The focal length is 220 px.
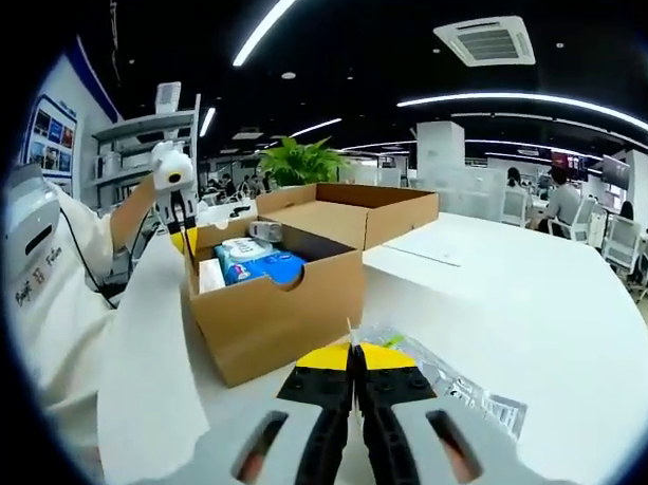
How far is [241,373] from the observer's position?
0.155 m

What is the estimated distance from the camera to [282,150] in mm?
848

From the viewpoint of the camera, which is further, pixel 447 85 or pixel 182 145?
pixel 447 85

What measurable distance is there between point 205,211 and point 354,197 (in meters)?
1.283

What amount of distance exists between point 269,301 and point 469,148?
19.994ft

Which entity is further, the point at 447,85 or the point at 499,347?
the point at 447,85

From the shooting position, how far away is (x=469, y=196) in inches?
35.04

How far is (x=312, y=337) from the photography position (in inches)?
7.61

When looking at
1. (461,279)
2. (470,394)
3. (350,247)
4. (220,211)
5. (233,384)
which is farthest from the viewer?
(220,211)

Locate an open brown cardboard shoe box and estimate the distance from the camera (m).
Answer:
[277,324], 0.167 m

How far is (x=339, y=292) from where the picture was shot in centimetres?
20.0

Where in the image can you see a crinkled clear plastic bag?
(446, 383)

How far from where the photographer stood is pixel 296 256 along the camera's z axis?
0.313m

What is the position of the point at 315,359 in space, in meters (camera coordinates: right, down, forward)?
(-0.005, 0.052, 0.089)

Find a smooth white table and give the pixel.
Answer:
(541, 303)

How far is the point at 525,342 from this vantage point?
5.83 inches

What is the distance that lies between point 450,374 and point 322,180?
81.9cm

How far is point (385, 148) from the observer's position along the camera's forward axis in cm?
478.6

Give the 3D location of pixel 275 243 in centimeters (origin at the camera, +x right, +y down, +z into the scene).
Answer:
(-7.8, 0.2, 35.1)

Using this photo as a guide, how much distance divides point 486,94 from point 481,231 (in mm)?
3602
